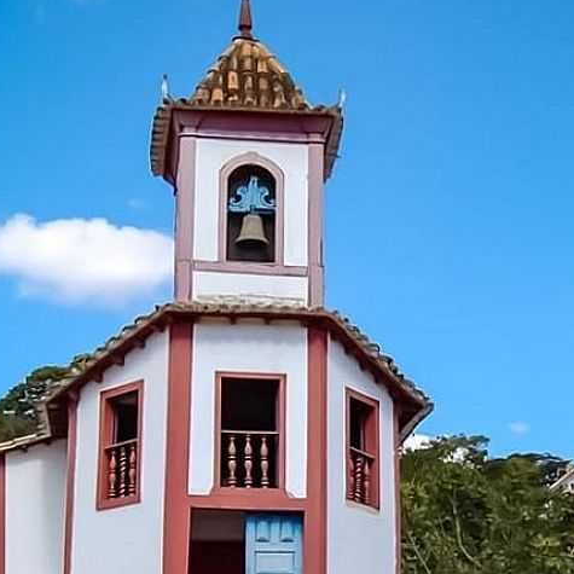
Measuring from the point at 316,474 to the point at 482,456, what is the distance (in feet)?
65.2

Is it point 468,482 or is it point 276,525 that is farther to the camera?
point 468,482

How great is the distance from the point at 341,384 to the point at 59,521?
4.29 metres

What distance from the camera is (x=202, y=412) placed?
53.5 feet

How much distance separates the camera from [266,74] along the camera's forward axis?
736 inches

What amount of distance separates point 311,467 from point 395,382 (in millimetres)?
2141

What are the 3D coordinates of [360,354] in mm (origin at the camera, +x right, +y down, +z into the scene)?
(957, 880, 17421)

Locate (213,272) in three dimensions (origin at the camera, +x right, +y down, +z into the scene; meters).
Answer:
(-0.96, -0.19, 17.40)

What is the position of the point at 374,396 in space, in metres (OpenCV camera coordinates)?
(1.15, 1.46, 17.76)

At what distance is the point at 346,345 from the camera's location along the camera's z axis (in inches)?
679

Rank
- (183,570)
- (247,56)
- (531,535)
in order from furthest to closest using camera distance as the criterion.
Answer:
(531,535)
(247,56)
(183,570)

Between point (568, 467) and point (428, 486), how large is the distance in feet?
141

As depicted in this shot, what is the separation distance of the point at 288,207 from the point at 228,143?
1.18 metres

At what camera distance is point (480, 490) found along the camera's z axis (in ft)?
103

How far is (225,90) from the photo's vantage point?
18.4 metres

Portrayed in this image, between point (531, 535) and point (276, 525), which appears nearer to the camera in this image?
point (276, 525)

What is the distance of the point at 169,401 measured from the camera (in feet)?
53.3

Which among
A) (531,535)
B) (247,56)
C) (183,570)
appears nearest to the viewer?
(183,570)

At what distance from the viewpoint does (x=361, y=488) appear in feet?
57.0

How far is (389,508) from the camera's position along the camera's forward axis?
17670 millimetres

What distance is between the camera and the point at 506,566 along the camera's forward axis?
29.4 metres

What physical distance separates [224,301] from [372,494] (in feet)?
10.5
